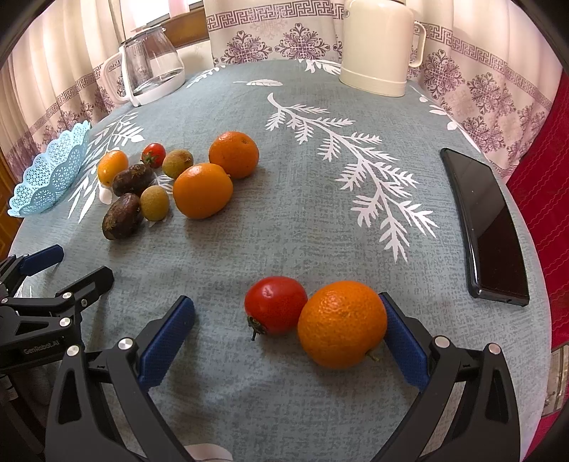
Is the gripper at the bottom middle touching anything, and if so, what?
An orange, seemingly, at its right fingertip
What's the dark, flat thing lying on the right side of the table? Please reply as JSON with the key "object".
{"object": "smartphone"}
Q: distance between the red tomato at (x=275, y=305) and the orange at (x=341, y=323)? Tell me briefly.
Straight line: 3.0cm.
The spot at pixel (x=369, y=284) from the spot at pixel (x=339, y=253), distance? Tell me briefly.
Roughly 2.5cm in a straight line.
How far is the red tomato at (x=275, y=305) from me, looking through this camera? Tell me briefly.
Roughly 9.0cm.
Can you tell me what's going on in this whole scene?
Black gripper fingers with blue tips reach over a table covered in a grey cloth with a white leaf pattern. Small round fruits in orange, red and brownish green are spread across it, some in the foreground and more at the back left. Patterned curtains, a glass jug, a cream-coloured jug and a pale blue lacy basket are around the far edge.
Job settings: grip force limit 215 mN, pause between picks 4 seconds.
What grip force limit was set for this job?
215 mN
